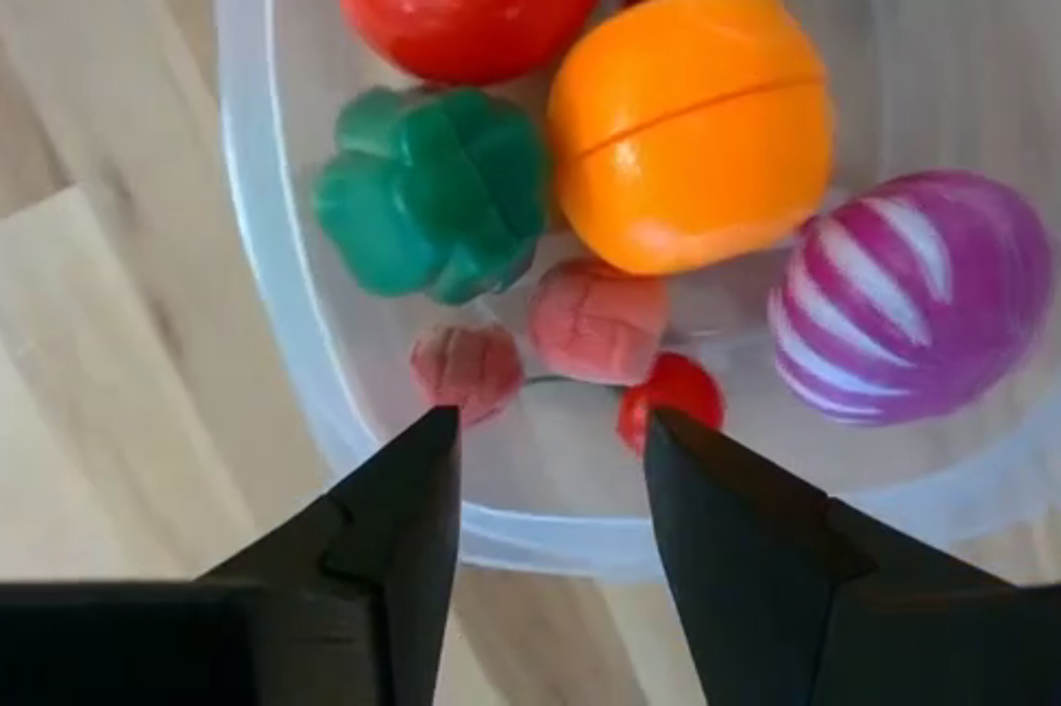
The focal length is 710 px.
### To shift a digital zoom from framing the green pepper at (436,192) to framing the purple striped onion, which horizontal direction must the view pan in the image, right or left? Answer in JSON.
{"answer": "right"}

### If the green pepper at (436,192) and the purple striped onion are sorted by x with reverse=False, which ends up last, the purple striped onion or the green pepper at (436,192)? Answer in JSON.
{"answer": "the purple striped onion"}

